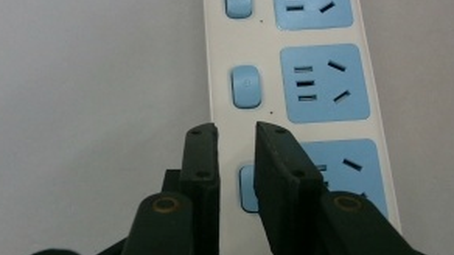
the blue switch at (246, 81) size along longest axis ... 1.8 centimeters
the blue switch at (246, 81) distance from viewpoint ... 14.3 centimeters
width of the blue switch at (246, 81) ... 1.2 centimeters
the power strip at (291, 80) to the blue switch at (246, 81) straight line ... 2.0 centimeters
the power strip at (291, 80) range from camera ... 14.4 centimeters
